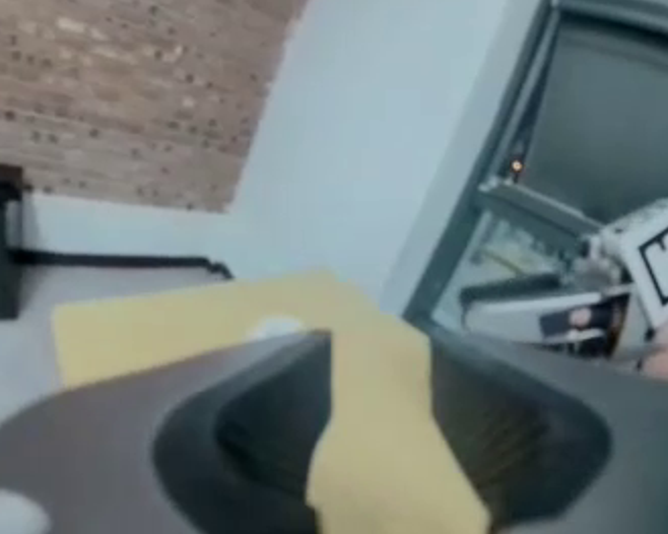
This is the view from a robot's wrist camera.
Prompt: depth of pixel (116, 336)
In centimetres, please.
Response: Around 41.3 cm

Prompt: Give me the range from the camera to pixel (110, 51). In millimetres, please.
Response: Around 950 mm

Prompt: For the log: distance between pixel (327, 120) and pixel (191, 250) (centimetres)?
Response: Around 114.3 cm

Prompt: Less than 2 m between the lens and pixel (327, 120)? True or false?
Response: True

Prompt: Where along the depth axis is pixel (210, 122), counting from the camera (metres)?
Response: Around 1.416 m

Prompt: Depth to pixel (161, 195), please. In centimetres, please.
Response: Around 149.7 cm

